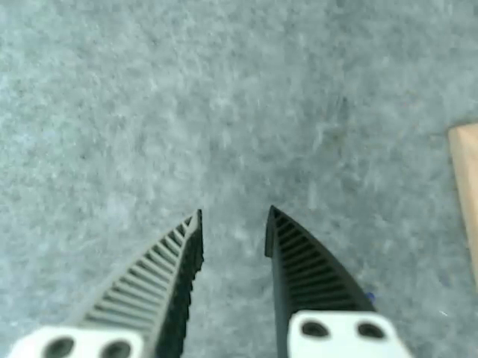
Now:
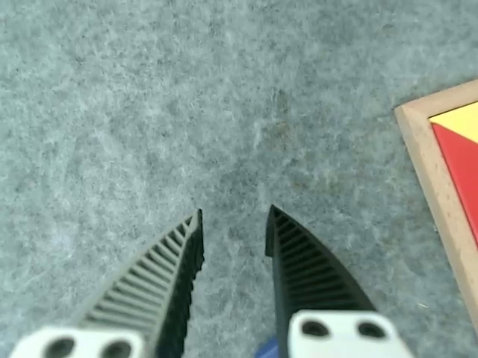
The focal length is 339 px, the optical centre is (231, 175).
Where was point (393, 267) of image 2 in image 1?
[422, 276]
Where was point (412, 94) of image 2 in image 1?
[466, 118]
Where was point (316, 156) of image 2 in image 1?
[368, 164]
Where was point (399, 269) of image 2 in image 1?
[428, 278]
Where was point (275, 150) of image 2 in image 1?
[331, 153]
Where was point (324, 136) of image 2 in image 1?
[378, 146]
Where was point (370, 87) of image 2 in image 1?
[428, 106]
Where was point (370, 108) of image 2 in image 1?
[425, 125]
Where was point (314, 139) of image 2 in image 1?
[368, 147]
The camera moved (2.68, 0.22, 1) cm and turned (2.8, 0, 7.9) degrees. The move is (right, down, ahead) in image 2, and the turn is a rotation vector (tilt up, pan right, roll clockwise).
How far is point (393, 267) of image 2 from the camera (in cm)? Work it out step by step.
Match in image 1: (422, 276)
Lens distortion: small
With the camera's turn undone = (422, 276) rotated by (-2.8, 0, -7.9) degrees = (438, 266)
Parallax in x = 438 - 393 = 45 px
Pixels from centre = 438 - 231 = 207 px
Depth = (focal length * move right - pixels from centre * move ahead) / parallax = (339 * 2.68 - 207 * 1) / 45 = (908.52 - 207) / 45 = 701.52 / 45 = 15.6 cm
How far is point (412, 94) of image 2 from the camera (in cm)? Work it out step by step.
Match in image 1: (466, 118)
Lens distortion: small
With the camera's turn undone = (466, 118) rotated by (-2.8, 0, -7.9) degrees = (455, 103)
Parallax in x = 455 - 412 = 43 px
Pixels from centre = 455 - 231 = 224 px
Depth = (focal length * move right - pixels from centre * move ahead) / parallax = (339 * 2.68 - 224 * 1) / 43 = (908.52 - 224) / 43 = 684.52 / 43 = 15.9 cm
